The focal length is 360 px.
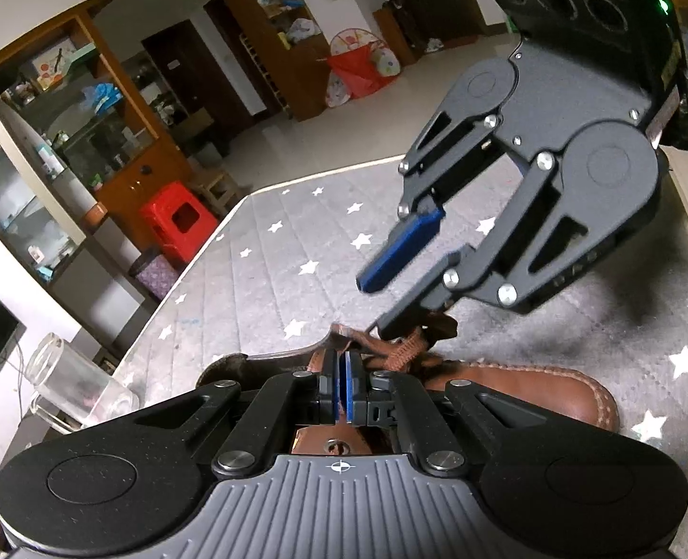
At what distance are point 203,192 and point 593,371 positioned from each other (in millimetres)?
2403

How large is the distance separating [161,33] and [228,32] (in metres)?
0.88

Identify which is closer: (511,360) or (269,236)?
(511,360)

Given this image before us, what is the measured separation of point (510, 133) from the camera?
5.43 inches

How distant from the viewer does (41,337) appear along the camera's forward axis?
1563 mm

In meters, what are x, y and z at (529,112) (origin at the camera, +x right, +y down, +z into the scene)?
(0.084, -0.075, 0.133)

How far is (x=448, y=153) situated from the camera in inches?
6.57

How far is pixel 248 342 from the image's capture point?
1.211 feet

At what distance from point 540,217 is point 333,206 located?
38.9 centimetres

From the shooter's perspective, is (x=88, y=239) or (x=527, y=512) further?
(x=88, y=239)

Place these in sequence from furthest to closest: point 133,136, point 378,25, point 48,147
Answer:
point 378,25 → point 133,136 → point 48,147

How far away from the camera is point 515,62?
14.6cm

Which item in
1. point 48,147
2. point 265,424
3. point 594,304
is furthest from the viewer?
point 48,147

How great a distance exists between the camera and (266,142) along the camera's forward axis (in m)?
3.68

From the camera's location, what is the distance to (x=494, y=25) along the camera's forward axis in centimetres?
322.2

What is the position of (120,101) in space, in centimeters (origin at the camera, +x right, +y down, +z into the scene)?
(-160.7, -126.7, 194.5)

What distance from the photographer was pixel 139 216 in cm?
204.9

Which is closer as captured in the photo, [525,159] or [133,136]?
[525,159]

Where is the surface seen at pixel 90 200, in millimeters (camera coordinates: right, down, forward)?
(-1559, -478, 1745)

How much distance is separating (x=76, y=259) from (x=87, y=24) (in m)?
1.72

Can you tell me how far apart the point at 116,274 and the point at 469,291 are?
2.26 metres

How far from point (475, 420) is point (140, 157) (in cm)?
262.3

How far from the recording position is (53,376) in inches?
11.22
